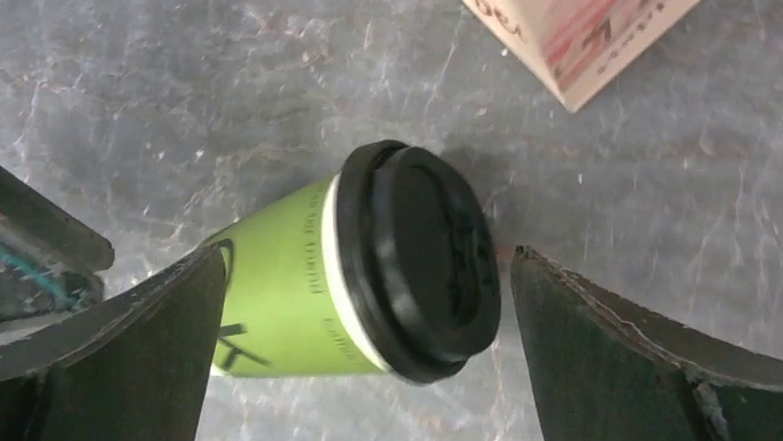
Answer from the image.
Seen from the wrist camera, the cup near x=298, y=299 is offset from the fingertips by 0.9 in left.
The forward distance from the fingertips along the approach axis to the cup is 0.5 in.
